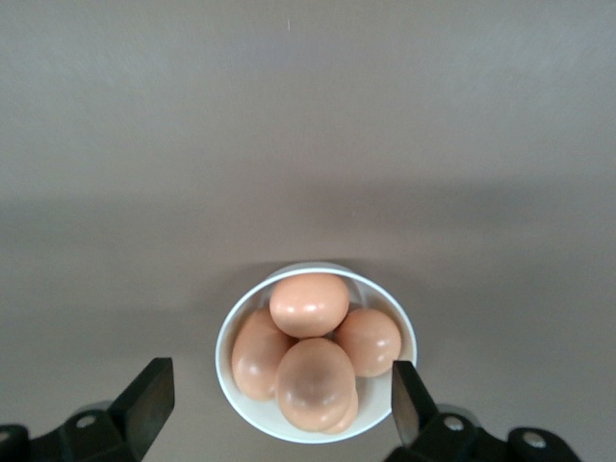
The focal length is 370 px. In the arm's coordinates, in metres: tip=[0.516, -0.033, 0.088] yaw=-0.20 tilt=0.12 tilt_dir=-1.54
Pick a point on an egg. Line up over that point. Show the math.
Egg: pixel (309, 303)
Spot straight below the gripper: (287, 318)
Error right in the image ≈ 0.013 m
Error up in the image ≈ 0.009 m
Image right, in the arm's axes = (cos(yaw), sin(yaw)) = (cos(-0.20), sin(-0.20)) = (0.980, -0.199)
Image up, in the arm's axes = (-sin(yaw), cos(yaw)) = (0.199, 0.980)
Move = error right · image right + error up · image up = 0.013 · (0.980, -0.199) + 0.009 · (0.199, 0.980) = (0.015, 0.006) m
Goal = tip + move = (0.516, -0.033) + (0.015, 0.006) = (0.531, -0.027) m
Length of the move = √(0.015² + 0.006²) = 0.016 m
Lined up to begin with (within 0.02 m)? 0.016 < 0.02, so yes
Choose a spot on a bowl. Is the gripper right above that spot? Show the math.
Bowl: pixel (264, 416)
Spot straight below the gripper: (287, 318)
Error right in the image ≈ -0.016 m
Error up in the image ≈ -0.072 m
Image right, in the arm's axes = (cos(yaw), sin(yaw)) = (cos(-0.20), sin(-0.20)) = (0.980, -0.199)
Image up, in the arm's axes = (-sin(yaw), cos(yaw)) = (0.199, 0.980)
Move = error right · image right + error up · image up = -0.016 · (0.980, -0.199) + (-0.072) · (0.199, 0.980) = (-0.030, -0.067) m
Goal = tip + move = (0.516, -0.033) + (-0.030, -0.067) = (0.486, -0.100) m
Length of the move = √((-0.030)² + (-0.067)²) = 0.073 m
Lined up (within 0.02 m)? 0.073 ≥ 0.02, so no
